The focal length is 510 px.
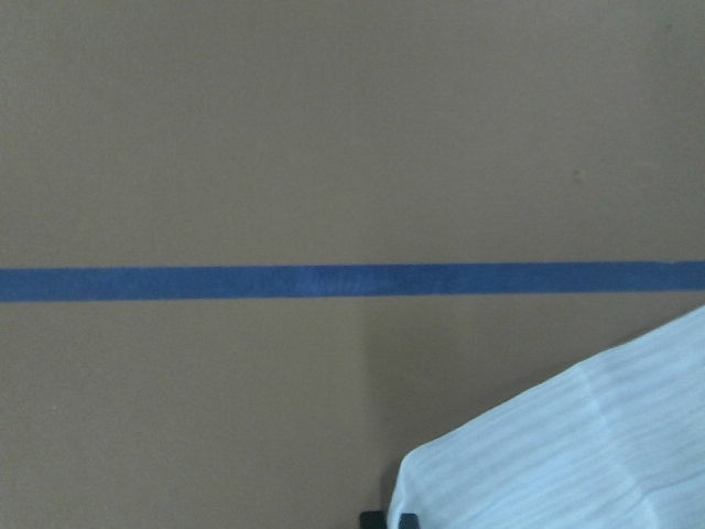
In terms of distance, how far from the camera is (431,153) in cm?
16.3

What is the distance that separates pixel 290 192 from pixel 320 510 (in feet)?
0.33

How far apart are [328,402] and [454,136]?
9.3 cm

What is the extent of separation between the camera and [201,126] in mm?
157

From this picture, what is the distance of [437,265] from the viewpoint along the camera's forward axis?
6.40 inches

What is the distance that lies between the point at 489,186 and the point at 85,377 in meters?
0.14

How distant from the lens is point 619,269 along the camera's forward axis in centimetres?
16.7

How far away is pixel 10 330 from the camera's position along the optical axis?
0.500 feet

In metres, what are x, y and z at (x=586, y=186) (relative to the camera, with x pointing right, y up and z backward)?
(0.076, 0.026, -0.166)

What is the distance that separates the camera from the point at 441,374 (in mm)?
162

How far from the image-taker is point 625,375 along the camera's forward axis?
0.17 meters

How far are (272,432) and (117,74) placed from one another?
11.9cm

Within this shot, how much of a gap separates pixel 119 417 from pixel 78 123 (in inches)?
3.52

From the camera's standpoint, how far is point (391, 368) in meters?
0.16

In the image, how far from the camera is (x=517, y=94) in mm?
165

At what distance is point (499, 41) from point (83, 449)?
181 millimetres

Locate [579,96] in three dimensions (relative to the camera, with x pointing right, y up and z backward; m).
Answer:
(0.074, 0.056, -0.167)

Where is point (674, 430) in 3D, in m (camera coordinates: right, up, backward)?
(0.105, -0.053, -0.167)
